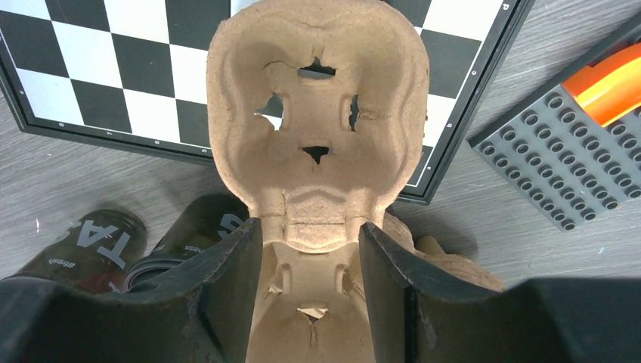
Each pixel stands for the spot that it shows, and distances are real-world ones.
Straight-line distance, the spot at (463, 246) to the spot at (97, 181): thirty-five centimetres.
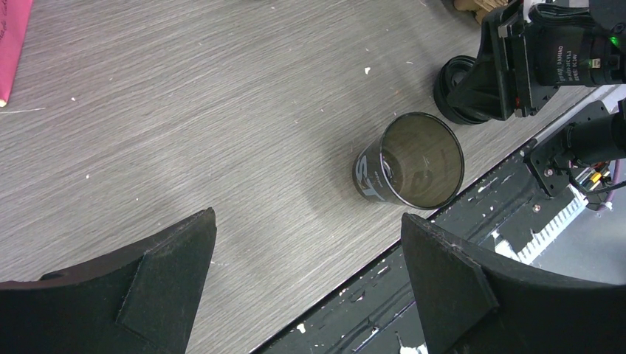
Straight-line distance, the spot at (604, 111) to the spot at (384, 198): forty-five centimetres.
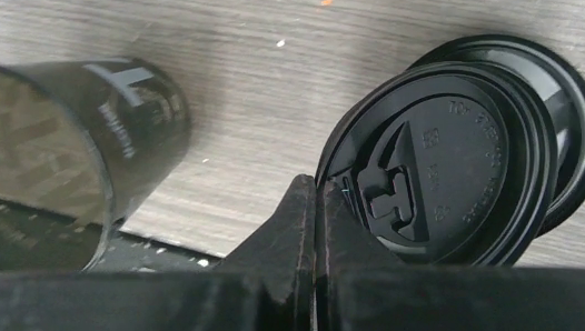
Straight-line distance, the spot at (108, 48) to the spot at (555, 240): twenty-five centimetres.
